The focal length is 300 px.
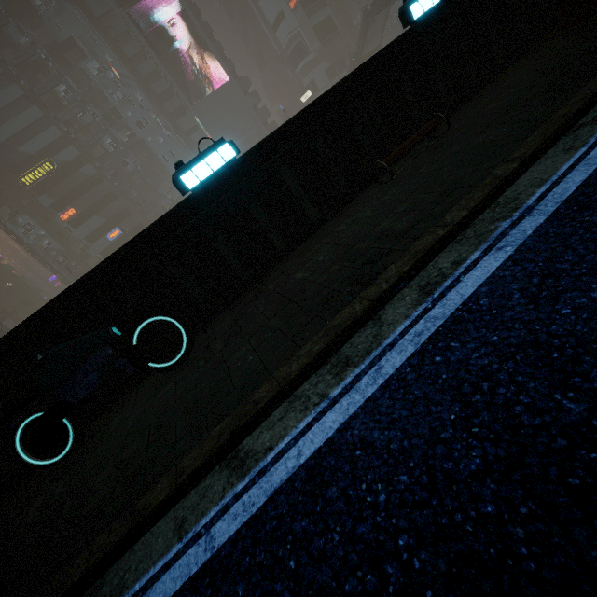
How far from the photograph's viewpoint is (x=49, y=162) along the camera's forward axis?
4338 cm

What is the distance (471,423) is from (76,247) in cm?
6148

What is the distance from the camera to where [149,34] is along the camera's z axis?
199 feet

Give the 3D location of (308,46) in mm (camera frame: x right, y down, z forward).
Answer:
(2060, -53070, 62781)

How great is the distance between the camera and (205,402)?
3533 mm

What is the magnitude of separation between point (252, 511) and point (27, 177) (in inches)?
2328

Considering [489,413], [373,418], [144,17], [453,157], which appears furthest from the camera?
[144,17]

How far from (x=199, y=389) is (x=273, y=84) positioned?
92555 millimetres

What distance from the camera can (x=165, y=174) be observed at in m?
55.8

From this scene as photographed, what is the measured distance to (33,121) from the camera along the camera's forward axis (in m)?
42.0

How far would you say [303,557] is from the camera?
1617mm

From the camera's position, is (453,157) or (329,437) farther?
(453,157)

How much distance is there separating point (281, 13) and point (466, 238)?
264 ft

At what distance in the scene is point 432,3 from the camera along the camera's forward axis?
6.20m

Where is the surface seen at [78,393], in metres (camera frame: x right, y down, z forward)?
(-3.36, 1.45, 4.56)

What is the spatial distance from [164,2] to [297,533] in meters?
80.3

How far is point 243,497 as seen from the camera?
2152mm

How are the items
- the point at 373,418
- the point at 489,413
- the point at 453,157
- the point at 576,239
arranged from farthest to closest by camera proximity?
the point at 453,157
the point at 576,239
the point at 373,418
the point at 489,413

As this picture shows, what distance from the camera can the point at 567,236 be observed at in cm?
222

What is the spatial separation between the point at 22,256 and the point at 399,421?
10008cm

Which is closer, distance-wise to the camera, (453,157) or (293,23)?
(453,157)

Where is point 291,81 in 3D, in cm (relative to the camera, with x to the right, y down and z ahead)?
(-165, -5113, 7038)

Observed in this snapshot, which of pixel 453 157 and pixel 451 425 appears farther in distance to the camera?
pixel 453 157
